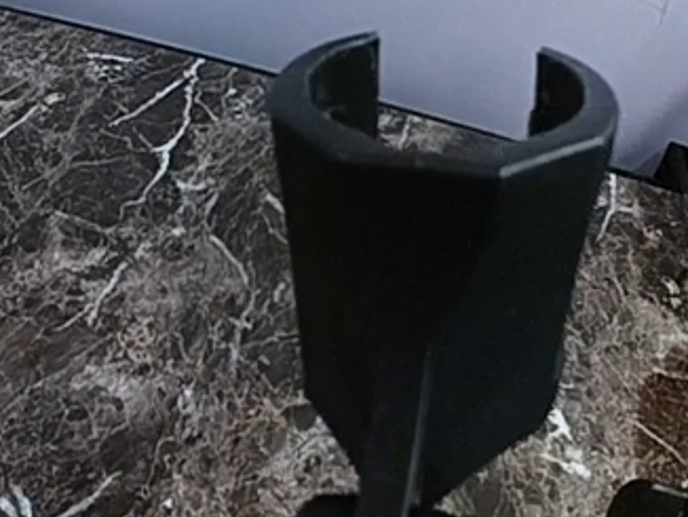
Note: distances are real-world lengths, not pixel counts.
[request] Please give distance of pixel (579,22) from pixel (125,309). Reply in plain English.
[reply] A straight line from pixel (579,22) to pixel (125,309) would be 41.6 cm long.
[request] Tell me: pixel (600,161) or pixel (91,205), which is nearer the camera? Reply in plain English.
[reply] The nearer to the camera, of pixel (600,161) and pixel (91,205), is pixel (600,161).
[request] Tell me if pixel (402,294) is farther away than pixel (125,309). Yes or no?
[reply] No
